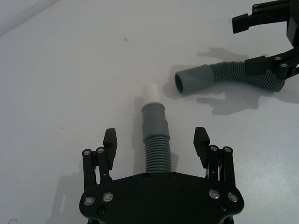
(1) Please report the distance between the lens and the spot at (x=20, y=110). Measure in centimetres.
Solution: Estimated at 17.1 centimetres.
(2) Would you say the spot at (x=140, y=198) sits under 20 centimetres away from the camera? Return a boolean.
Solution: True
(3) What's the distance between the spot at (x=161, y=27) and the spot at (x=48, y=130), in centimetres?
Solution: Best guess: 22.3 centimetres.
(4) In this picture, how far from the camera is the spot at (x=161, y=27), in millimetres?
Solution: The camera is 286 millimetres from the spot at (x=161, y=27).
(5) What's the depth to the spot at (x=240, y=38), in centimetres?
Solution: The spot at (x=240, y=38) sits about 29.2 centimetres away.
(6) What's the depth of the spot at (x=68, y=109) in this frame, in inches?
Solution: Estimated at 7.0 inches.
